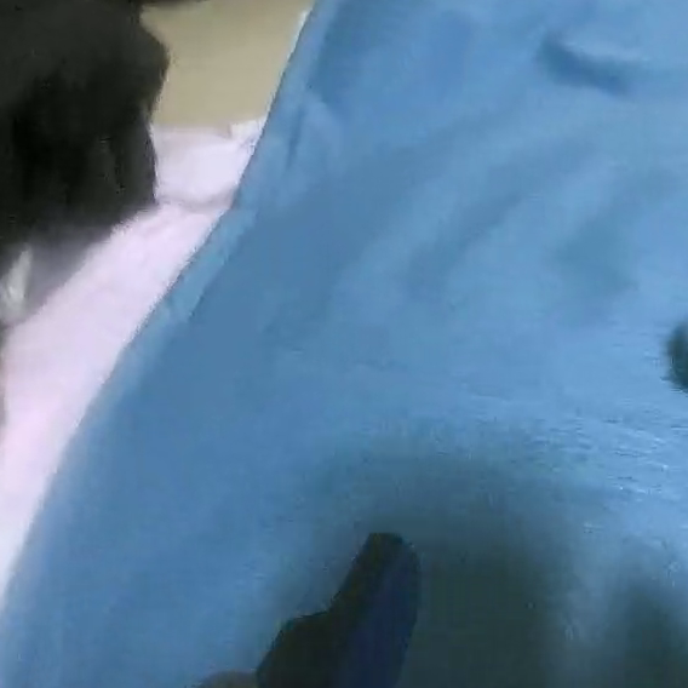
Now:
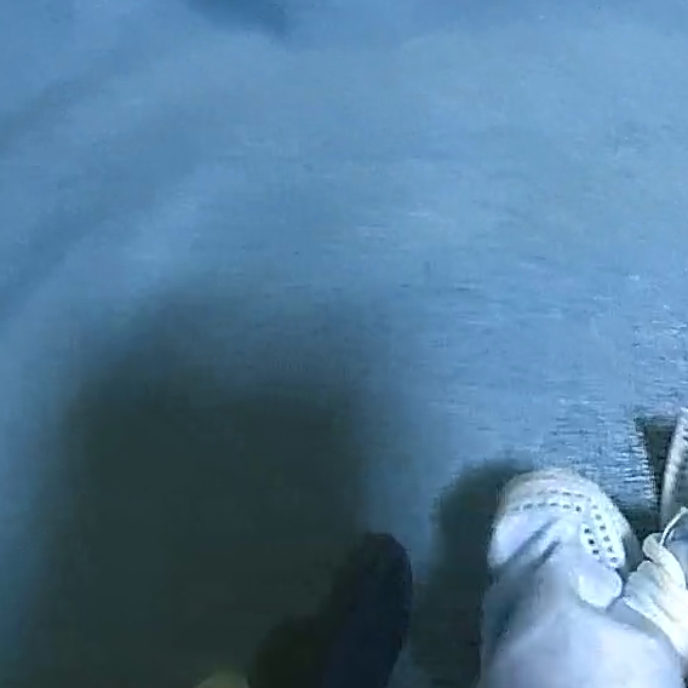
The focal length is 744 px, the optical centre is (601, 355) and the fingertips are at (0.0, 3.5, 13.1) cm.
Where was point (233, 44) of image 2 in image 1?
[586, 99]
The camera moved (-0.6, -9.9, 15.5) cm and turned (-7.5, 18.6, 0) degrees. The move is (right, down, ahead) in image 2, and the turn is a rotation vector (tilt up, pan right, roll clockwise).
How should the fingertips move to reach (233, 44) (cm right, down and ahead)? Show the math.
In image 1: (586, 99)
Lens distortion: too large to triangulate
Depth by eye ≈ 24.2 cm
Right of the camera ≈ -14.1 cm
Down from the camera ≈ -11.9 cm
Offset = (right, down, depth) − fingertips = (-14.1, -11.9, 24.2) − (0.0, 3.5, 13.1) = (-14.1, -15.4, 11.1) cm
If I closed now, would that point be between the fingertips? no
